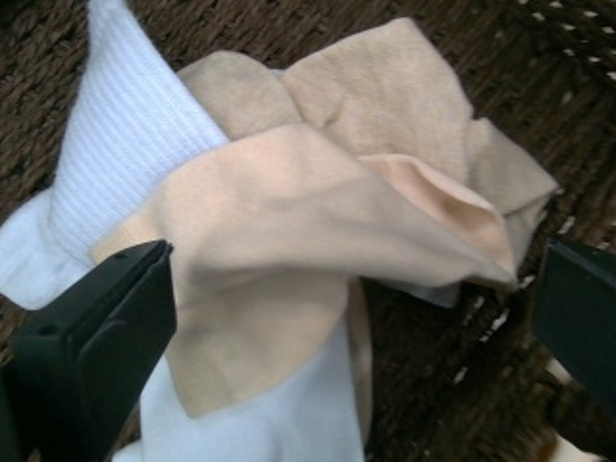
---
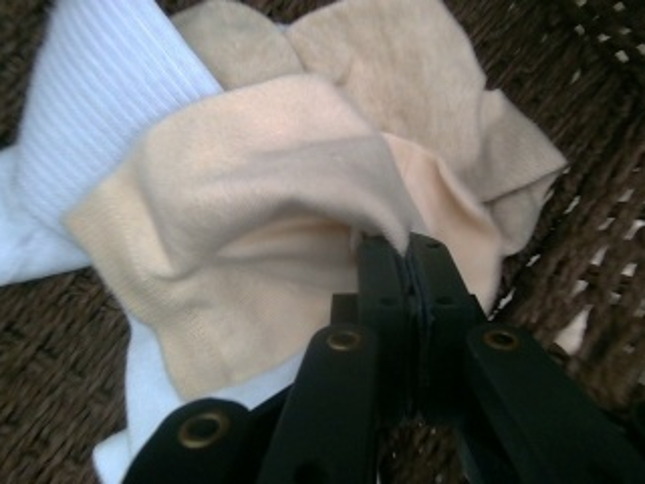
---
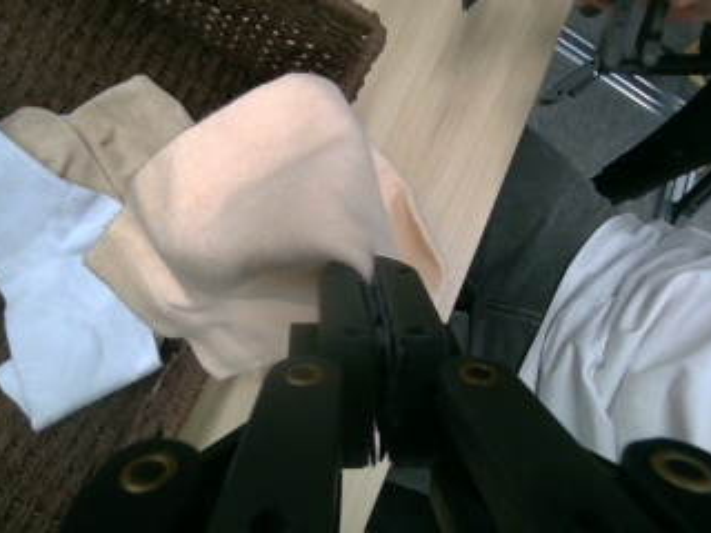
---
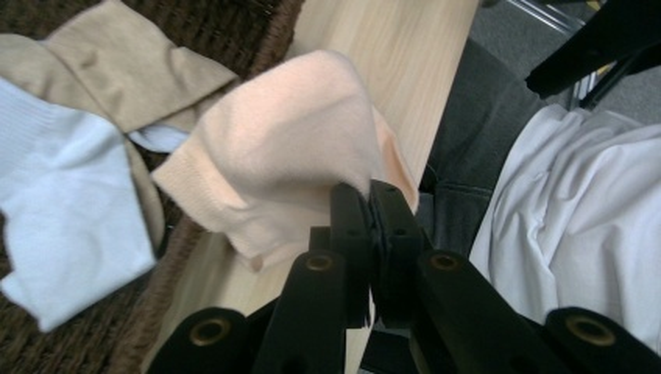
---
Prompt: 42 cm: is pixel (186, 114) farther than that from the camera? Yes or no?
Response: No.

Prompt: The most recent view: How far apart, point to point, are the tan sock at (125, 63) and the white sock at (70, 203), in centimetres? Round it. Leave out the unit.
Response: 10

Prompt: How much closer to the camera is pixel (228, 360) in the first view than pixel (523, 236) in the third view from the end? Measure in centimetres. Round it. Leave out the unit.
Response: 3

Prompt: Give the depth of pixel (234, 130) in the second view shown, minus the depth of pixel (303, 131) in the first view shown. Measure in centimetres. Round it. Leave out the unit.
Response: -3

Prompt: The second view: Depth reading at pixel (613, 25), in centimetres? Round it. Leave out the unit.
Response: 17

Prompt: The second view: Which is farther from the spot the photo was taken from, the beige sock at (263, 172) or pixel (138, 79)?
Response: pixel (138, 79)

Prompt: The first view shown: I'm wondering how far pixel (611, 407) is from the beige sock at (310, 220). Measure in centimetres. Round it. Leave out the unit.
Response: 8

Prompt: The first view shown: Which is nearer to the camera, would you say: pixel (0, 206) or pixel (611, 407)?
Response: pixel (611, 407)

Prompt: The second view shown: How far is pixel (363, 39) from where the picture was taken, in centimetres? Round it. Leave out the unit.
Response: 15

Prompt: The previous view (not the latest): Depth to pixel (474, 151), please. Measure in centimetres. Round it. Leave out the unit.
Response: 41

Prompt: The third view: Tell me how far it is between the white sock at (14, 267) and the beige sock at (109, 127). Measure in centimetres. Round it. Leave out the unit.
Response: 10

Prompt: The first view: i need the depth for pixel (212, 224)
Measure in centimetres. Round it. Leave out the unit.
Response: 13

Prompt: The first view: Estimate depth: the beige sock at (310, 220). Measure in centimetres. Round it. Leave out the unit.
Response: 12

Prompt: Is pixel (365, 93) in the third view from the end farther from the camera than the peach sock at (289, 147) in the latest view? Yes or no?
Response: Yes.

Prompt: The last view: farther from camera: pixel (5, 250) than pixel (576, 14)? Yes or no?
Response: No.

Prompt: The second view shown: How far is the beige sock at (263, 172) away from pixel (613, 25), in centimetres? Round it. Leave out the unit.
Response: 17

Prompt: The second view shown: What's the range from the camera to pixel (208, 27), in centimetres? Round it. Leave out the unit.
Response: 14

